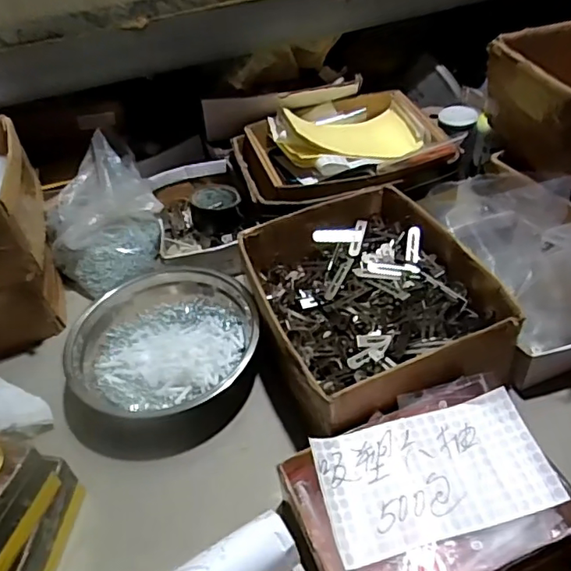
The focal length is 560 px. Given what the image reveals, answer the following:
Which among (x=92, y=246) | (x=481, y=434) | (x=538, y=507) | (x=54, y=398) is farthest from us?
(x=92, y=246)

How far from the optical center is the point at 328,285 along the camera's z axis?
2.569 ft

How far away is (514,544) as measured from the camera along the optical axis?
0.504 m

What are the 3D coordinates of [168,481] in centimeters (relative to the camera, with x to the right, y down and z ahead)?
(-13.5, 22.6, 64.4)

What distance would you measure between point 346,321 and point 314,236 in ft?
0.490

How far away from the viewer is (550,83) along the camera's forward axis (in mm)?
686

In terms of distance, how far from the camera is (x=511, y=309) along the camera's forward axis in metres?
0.638

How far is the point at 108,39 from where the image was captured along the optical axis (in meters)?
0.817

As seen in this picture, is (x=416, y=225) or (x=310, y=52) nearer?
(x=416, y=225)

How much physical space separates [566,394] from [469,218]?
0.282 m

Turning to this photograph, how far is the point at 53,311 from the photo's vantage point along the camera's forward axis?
81.7 cm

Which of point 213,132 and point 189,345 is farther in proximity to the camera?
point 213,132

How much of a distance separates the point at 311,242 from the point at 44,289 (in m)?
0.393

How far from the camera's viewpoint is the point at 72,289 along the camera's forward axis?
905mm

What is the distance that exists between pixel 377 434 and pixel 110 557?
318mm

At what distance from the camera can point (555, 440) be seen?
649 mm

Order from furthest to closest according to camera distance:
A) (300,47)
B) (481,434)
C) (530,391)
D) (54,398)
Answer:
(300,47) > (54,398) > (530,391) > (481,434)

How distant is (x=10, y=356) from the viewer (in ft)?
2.685

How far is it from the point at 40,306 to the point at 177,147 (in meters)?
0.377

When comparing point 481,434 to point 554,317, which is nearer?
point 481,434

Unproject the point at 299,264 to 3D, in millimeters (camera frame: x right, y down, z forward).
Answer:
(20, -31, 834)

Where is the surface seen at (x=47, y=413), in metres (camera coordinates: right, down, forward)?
(-0.311, 0.168, 0.730)

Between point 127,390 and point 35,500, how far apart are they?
19.4 cm
